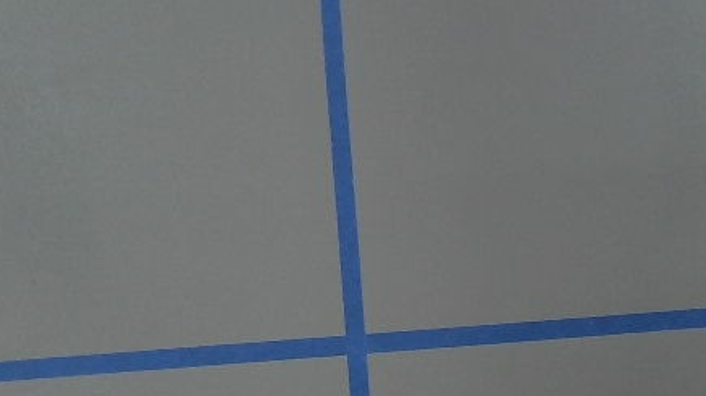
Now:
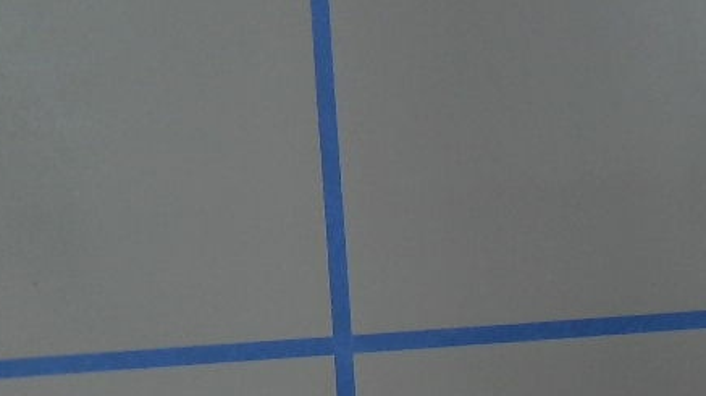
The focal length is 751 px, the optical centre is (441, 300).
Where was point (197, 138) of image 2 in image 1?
[202, 127]
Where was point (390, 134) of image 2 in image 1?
[404, 123]
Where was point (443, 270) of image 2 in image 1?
[460, 266]
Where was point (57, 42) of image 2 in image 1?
[54, 28]
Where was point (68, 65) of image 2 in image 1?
[66, 51]
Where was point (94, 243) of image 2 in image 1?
[94, 238]
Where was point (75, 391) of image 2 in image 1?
[74, 395]
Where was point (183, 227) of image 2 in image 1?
[187, 221]
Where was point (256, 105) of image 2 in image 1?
[263, 93]
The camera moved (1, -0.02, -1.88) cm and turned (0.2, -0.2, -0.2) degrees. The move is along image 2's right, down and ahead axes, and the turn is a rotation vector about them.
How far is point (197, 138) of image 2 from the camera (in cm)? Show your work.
Same point in image 1: (202, 127)
Lens distortion: small
Without the rotation = (202, 127) rotated by (-0.2, 0.2, 0.2) degrees = (206, 129)
Disparity in x = 206 − 197 = 9 px, too small to triangulate
Estimated depth ≈ 40.2 cm
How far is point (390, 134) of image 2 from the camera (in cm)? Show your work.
Same point in image 1: (404, 123)
Lens distortion: small
Without the rotation = (404, 123) rotated by (-0.2, 0.2, 0.2) degrees = (407, 126)
Disparity in x = 407 − 390 = 17 px
Pixels from centre = 407 − 441 = -34 px
Depth = (focal length × move right − pixels from centre × move ahead) ÷ disparity = (751 × 1 − (-34) × (-1.88)) ÷ 17 = (751 − 63.92) ÷ 17 = 687.08 ÷ 17 = 40.4 cm
